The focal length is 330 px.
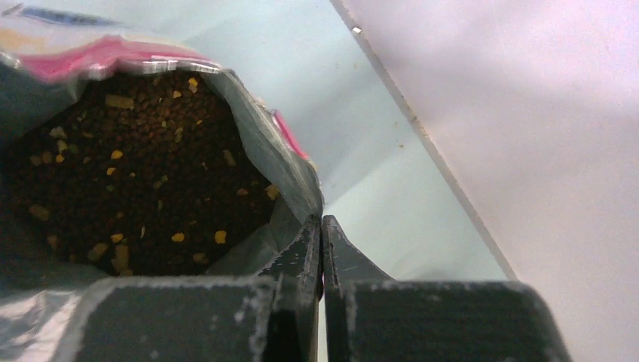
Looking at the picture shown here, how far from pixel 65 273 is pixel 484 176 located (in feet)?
1.752

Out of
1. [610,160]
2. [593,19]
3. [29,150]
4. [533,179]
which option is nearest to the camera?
[29,150]

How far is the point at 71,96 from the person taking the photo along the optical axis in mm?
248

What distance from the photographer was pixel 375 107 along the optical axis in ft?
1.690

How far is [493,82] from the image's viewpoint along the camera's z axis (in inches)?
16.33

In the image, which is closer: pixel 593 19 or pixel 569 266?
pixel 593 19

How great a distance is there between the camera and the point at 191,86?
0.975ft

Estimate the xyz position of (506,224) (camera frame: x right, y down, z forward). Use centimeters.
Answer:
(31.0, 7.2, 54.2)

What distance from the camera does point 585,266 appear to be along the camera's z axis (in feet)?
1.558

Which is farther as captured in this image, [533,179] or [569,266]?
[569,266]

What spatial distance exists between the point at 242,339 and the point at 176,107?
0.294 meters

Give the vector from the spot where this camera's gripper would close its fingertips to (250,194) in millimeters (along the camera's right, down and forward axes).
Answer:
(-65, -6, 147)

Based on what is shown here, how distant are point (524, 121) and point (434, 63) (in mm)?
145

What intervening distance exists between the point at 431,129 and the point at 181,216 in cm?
42.1

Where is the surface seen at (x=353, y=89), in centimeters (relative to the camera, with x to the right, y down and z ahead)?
(4.9, -14.3, 50.4)

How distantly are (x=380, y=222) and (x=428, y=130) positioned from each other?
18.3cm

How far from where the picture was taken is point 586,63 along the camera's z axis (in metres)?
0.329

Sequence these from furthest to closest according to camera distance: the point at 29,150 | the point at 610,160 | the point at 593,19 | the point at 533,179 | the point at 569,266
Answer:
the point at 569,266 > the point at 533,179 > the point at 610,160 > the point at 593,19 > the point at 29,150

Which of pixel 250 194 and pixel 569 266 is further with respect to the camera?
pixel 569 266

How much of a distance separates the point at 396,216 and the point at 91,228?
0.392m

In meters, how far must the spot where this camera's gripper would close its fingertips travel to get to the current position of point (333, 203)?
0.320

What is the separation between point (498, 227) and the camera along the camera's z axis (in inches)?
21.99

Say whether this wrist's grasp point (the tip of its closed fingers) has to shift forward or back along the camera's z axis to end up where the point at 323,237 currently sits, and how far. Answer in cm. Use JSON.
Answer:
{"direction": "back", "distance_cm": 3.7}

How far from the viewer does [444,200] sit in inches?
21.57

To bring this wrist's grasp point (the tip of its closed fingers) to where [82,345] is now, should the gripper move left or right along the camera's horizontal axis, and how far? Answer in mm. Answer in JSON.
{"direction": "left", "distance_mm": 22}

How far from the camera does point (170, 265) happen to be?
0.873ft

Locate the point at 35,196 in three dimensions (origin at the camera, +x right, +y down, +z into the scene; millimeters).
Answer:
(-219, 11, 245)
